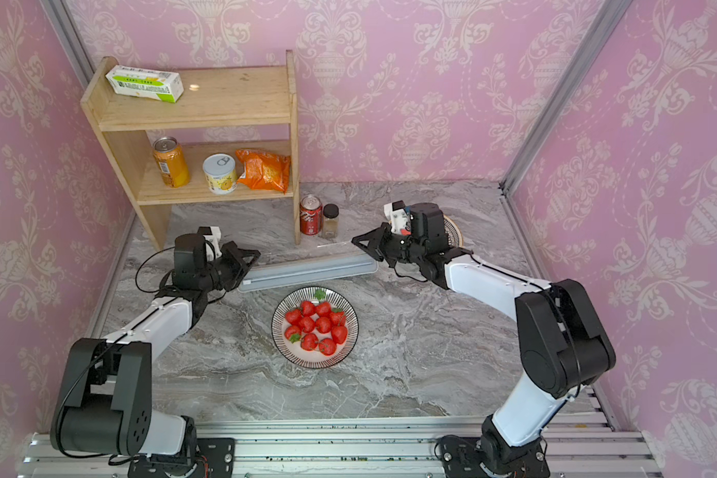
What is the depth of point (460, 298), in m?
0.975
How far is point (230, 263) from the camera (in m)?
0.801
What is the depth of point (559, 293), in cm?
52.5
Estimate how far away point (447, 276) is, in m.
0.681
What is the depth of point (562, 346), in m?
0.478
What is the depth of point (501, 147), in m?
1.154
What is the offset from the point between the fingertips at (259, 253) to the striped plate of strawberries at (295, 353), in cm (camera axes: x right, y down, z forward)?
8.5, 22.6, -2.1
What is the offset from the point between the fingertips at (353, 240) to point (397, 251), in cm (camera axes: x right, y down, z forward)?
7.9, 2.0, -10.3
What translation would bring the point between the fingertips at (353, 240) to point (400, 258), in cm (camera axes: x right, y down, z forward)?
8.8, 3.5, -10.0
